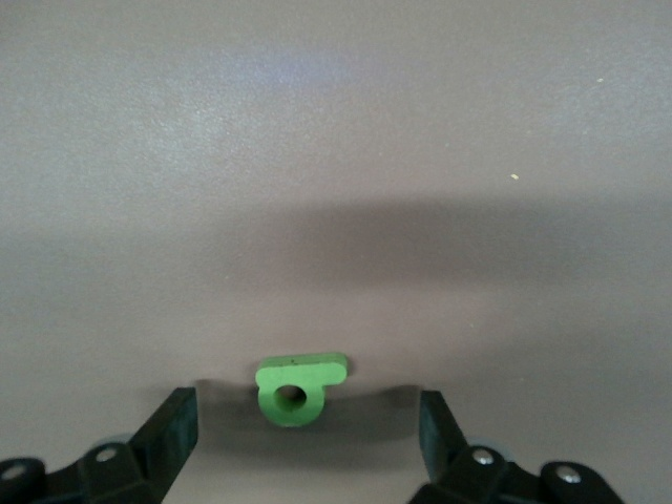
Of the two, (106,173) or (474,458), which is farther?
(106,173)

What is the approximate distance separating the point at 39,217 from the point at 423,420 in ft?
0.505

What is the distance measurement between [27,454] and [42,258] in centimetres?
8.0

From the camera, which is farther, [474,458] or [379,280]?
[379,280]

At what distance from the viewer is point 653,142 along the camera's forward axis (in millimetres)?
135

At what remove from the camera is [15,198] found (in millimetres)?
142

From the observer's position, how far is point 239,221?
142 mm

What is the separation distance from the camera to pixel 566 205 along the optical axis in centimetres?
13.9

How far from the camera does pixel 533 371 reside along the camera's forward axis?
150 mm

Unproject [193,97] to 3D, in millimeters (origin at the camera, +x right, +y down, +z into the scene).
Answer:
(-48, -52, 135)

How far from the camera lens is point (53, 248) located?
0.474 ft

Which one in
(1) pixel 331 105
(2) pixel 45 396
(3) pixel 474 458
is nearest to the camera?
(3) pixel 474 458

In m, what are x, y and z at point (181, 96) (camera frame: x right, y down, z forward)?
(-0.053, -0.053, 0.135)

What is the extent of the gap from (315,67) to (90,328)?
0.124 meters

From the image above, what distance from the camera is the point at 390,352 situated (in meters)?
0.150

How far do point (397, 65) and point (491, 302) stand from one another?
88mm

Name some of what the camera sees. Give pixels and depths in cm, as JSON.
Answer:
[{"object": "green letter", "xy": [296, 385], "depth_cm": 15.2}]

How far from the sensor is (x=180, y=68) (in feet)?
0.437
